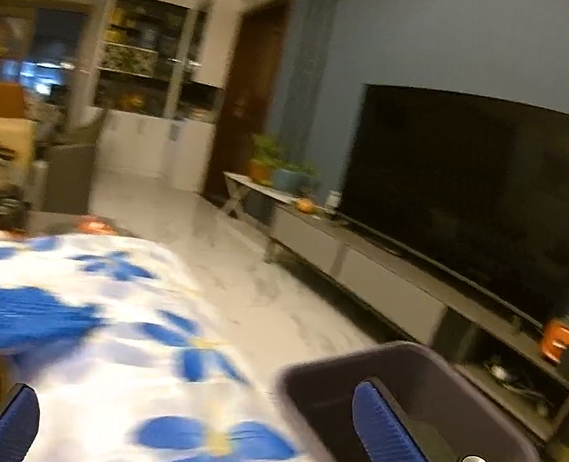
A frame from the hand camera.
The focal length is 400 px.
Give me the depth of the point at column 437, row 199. I'd say 6.0 feet.
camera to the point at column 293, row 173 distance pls Roughly 8.9 feet.
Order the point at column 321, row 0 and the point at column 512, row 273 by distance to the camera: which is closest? The point at column 512, row 273, it seems.
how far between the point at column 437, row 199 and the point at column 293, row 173 3.8 feet
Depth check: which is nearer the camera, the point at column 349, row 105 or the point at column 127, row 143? I'd say the point at column 349, row 105.
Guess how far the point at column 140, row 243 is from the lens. Roughly 1.7 feet.
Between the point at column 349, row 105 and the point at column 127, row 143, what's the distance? Approximately 10.3 feet.
